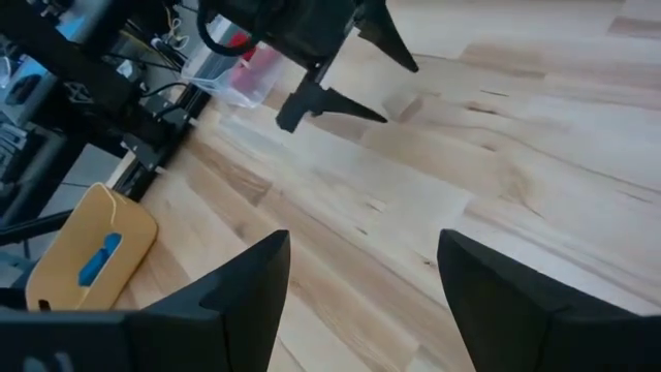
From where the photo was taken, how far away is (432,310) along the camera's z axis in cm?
27.5

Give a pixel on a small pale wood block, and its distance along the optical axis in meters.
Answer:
[404,105], 0.380 meters

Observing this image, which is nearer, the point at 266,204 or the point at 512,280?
the point at 512,280

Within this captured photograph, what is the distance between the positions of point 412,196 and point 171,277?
1.189 ft

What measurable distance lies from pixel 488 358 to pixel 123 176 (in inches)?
29.71

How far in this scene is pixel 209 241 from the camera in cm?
46.5

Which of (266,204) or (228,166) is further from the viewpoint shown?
(228,166)

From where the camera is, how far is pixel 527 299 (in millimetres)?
65

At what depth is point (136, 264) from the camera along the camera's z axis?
52.4 cm

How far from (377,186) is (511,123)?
0.455 ft

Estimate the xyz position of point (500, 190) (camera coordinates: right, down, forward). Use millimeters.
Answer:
(142, 2, 286)

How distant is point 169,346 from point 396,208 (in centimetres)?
30.2

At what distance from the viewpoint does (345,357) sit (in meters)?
0.298

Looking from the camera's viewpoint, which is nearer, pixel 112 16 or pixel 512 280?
pixel 512 280

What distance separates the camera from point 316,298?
1.111ft

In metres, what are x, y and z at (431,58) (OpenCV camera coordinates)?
(0.112, -0.150, 0.387)

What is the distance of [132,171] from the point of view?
0.651 m

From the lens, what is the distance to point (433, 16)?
1.355 ft
